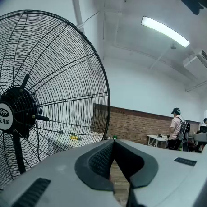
Looking through the camera, the point at x=121, y=58 is about 2.01 m away.
Between the point at x=133, y=138 and the point at x=111, y=161, the distance is 1.99 m.
From the lens, the point at x=111, y=161 is about 0.09 m away.
The distance from the camera to the point at x=133, y=138 is 1.67 m.
The camera depth at the point at x=109, y=142 is 0.09 m.
The z-distance from the camera to the point at x=120, y=118 is 1.81 m.
